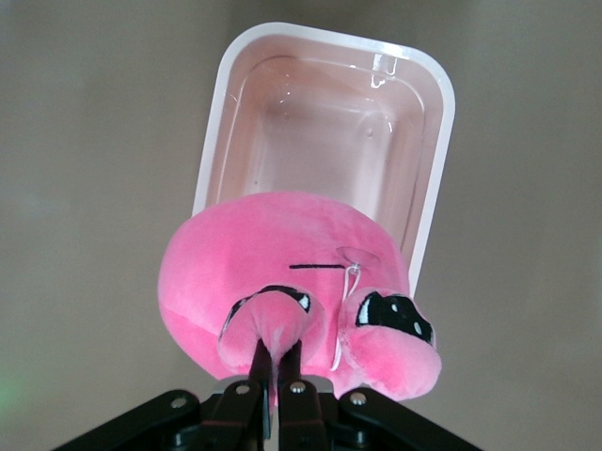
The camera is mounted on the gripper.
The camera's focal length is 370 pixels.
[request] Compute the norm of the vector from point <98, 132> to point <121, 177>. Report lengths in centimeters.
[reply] 7.0 cm
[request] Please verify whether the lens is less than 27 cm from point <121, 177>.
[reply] No
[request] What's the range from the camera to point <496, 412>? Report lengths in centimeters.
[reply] 53.1 cm
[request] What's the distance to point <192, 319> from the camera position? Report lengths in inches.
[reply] 8.2 in
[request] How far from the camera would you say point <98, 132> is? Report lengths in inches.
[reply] 19.8 in
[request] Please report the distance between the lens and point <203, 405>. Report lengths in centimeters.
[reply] 11.7 cm
